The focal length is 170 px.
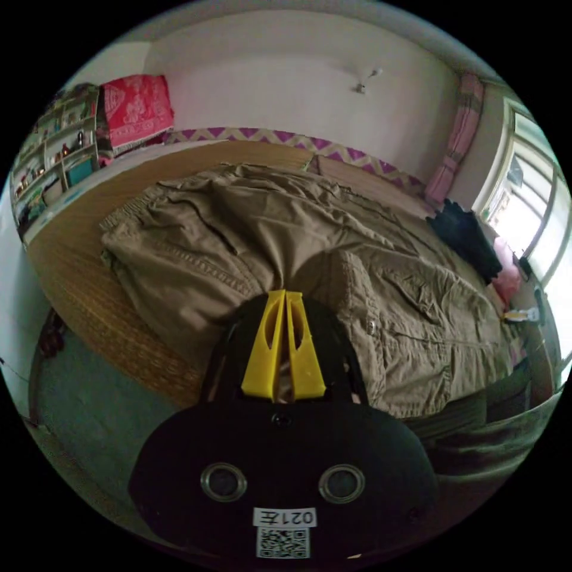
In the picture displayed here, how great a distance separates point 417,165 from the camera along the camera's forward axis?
1.368 metres

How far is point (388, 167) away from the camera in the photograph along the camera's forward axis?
1492 mm

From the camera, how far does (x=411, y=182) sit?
154.1 centimetres

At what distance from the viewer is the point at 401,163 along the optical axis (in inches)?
55.63

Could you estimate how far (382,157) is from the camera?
1421 mm

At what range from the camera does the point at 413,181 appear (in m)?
1.522
